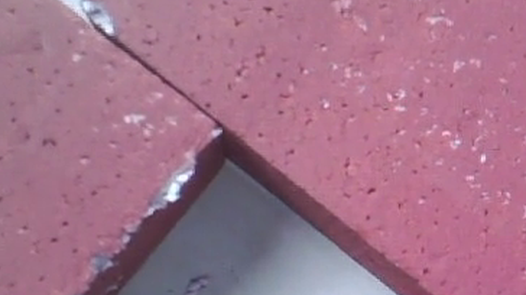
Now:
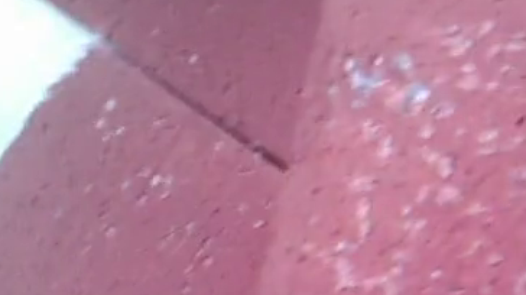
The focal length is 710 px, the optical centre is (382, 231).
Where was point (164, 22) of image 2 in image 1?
out of view
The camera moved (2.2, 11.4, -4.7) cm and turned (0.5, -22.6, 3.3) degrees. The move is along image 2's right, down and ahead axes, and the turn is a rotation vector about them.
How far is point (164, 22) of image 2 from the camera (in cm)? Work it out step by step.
Match in image 1: out of view, so can't triangulate
Depth ≈ 24.9 cm
